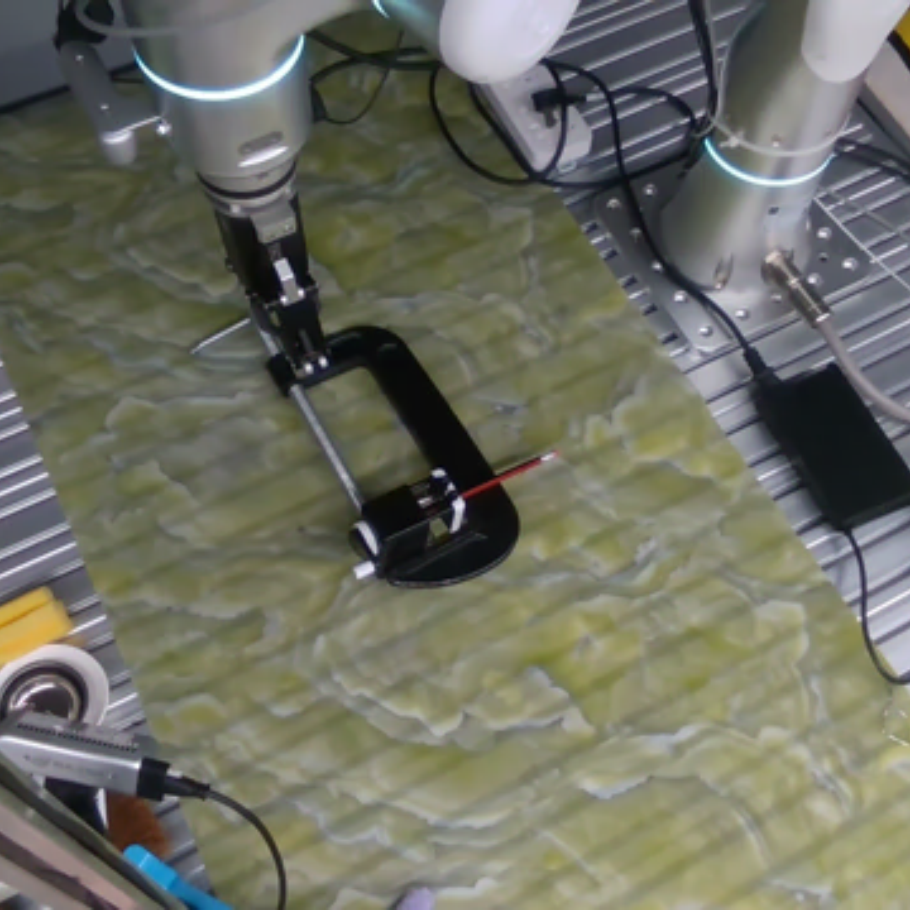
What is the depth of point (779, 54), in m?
0.958
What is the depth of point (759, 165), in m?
1.061
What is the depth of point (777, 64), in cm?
96.7
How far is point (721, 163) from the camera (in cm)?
108.8
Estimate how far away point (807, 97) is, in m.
0.982
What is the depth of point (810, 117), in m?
1.004
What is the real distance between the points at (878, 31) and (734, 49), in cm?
12.8
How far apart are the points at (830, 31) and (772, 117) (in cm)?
11.4
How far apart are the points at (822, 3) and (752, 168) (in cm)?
20.3
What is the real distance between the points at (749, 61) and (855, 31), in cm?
10.1
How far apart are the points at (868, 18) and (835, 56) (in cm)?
4.0
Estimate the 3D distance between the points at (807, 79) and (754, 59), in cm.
5.0
